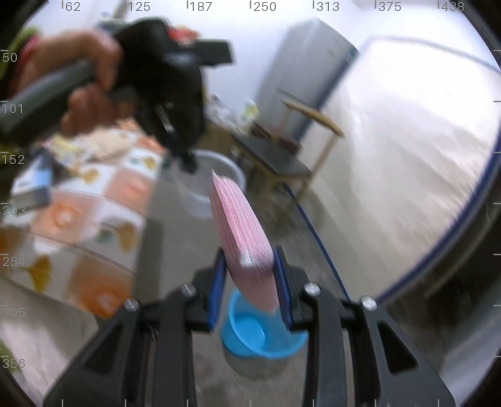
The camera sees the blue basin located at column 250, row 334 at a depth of 59.8 cm.
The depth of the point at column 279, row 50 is 164.0 cm.
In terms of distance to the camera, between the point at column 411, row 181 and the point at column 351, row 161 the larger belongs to the point at column 351, row 161.
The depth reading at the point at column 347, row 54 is 127.4 cm.
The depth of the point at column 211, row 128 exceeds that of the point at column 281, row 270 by 135.5 cm.
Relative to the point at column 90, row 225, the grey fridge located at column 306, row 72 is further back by 122.2 cm.
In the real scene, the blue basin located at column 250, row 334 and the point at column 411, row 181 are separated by 106.8 cm, point to point.
